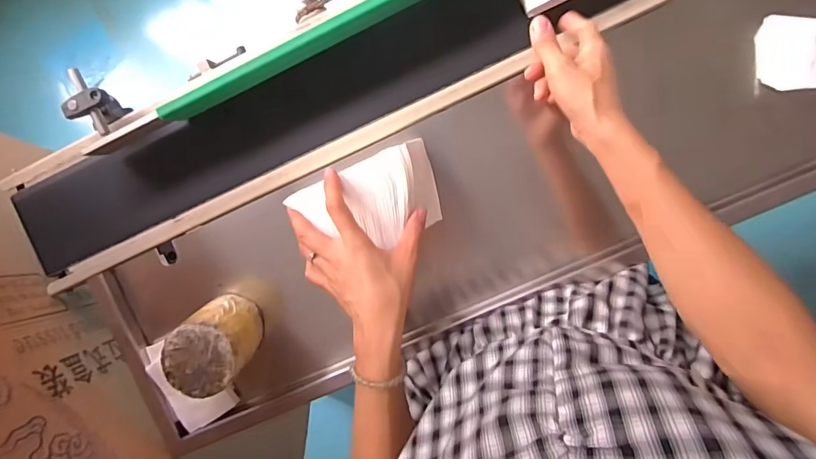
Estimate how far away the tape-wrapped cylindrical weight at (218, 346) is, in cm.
50.6
